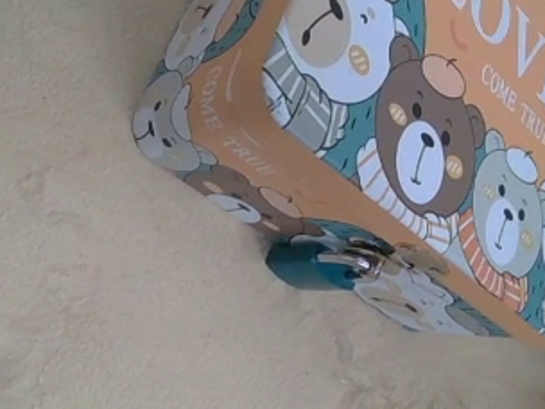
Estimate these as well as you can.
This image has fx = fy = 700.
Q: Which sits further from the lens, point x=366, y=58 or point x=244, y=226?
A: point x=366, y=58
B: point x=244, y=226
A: B
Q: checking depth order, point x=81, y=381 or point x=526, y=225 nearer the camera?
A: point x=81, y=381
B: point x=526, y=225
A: A
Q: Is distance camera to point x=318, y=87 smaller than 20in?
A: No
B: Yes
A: B
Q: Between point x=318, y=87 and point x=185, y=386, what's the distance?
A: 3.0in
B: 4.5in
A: B
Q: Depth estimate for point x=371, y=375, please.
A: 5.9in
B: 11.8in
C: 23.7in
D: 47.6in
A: B
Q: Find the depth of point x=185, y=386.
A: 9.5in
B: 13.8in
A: A
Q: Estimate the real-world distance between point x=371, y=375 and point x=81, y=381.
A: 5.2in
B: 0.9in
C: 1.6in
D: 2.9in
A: A
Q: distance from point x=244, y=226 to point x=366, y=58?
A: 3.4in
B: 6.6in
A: A
